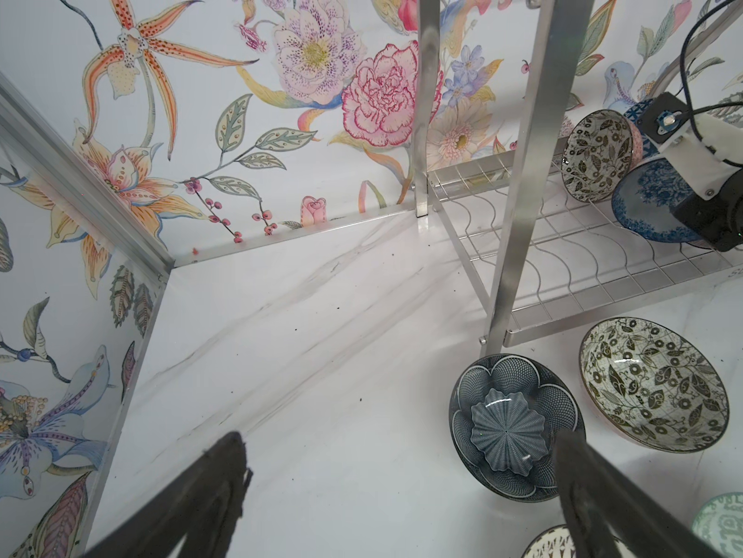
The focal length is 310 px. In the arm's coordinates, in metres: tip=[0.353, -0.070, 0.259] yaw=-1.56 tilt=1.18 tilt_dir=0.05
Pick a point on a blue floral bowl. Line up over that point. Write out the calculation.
Blue floral bowl: at (511, 405)
Going straight down, the gripper lands at: (426, 525)
Gap right in the image: about 0.094 m
Gap up in the image: about 0.090 m
Image right, in the arm's axes = (cos(yaw), sin(yaw)) = (cos(-1.56), sin(-1.56)) = (0.011, -1.000)
Image up, in the arm's axes = (-sin(yaw), cos(yaw)) = (1.000, 0.011)
Move = gap right * image right + gap up * image up = 0.094 * (0.011, -1.000) + 0.090 * (1.000, 0.011) = (0.091, -0.093) m
New position = tip + move = (0.353, -0.070) + (0.091, -0.093) = (0.444, -0.163) m
Distance to move = sqrt(0.091^2 + (-0.093)^2) = 0.130 m
Lined up already (within 0.02 m)? 0.130 >= 0.02, so no
